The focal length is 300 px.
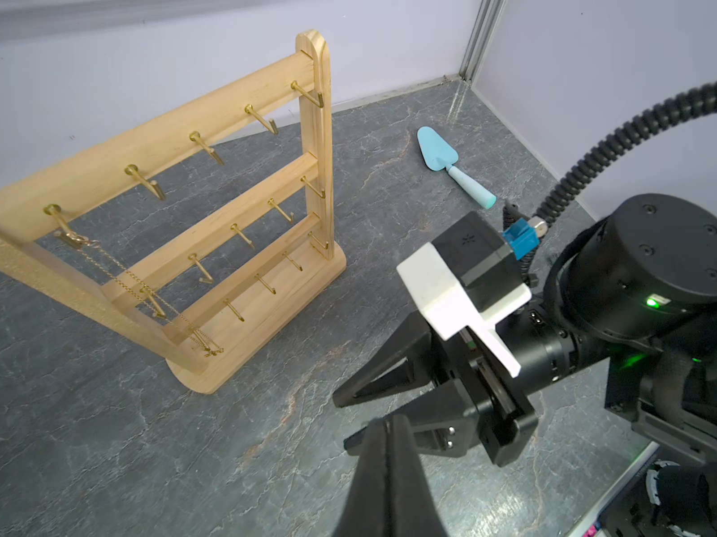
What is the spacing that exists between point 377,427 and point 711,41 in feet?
2.152

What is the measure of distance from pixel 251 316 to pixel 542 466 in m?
0.405

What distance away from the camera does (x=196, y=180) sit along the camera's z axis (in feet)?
1.686

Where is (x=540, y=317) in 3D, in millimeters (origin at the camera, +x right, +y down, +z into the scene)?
(112, 28, 179)

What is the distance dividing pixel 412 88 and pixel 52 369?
0.745 metres

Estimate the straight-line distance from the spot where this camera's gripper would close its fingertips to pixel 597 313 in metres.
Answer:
0.130

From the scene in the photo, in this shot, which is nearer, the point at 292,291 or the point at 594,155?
the point at 594,155

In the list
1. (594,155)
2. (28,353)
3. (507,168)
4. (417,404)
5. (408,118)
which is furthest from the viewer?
(408,118)

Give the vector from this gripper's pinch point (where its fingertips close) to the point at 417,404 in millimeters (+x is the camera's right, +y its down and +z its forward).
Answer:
(25, 20, 67)

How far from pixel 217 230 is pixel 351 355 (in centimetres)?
22.6

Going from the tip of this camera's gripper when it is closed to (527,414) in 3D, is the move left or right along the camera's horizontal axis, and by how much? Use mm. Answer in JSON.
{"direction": "right", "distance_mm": 81}

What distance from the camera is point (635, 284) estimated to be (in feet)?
0.414

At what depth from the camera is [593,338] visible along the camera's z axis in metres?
0.169

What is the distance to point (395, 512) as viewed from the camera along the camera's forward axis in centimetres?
6.2

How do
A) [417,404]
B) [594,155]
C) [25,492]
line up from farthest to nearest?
[25,492] > [417,404] > [594,155]

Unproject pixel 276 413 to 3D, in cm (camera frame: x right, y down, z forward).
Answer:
(-9.6, 16.2, 37.1)

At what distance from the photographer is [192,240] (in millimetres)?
257

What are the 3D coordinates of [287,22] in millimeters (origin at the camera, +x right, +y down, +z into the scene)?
(-114, -375, 496)

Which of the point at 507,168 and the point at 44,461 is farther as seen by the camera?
the point at 507,168

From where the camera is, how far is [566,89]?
0.548 m

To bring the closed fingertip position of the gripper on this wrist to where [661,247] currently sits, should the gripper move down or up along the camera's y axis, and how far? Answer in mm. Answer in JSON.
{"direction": "up", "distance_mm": 58}

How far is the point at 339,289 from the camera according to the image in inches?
17.58

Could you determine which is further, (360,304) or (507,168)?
(507,168)

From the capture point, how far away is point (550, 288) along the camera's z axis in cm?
16.5

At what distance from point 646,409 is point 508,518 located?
0.846ft

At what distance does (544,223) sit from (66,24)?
1.905 feet

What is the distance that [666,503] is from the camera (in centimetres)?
30.9
